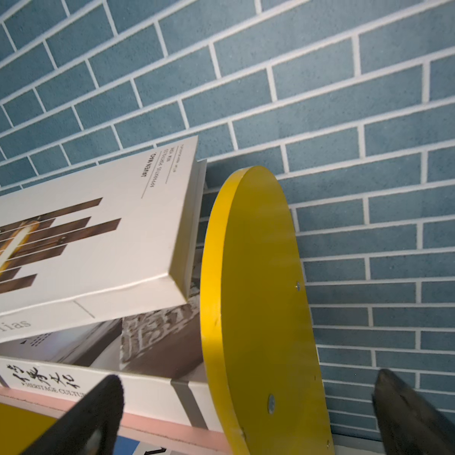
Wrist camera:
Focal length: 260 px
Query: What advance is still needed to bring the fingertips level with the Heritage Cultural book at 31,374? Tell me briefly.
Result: The Heritage Cultural book at 31,374: 8.7 cm.
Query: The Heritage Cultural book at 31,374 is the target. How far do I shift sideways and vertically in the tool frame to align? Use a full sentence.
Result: It's 18.2 cm left and 10.9 cm down in the gripper's frame.
